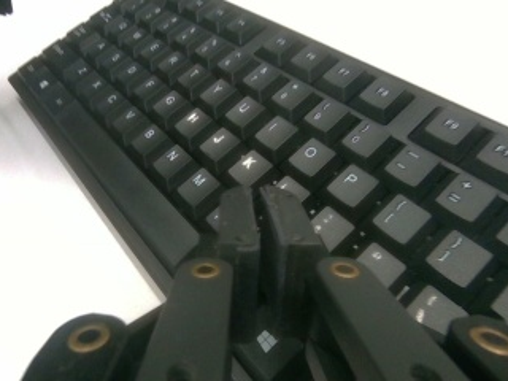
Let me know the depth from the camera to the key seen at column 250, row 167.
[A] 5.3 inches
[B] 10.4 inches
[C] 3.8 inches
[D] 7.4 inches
A
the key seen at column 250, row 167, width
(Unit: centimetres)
1.3 centimetres.
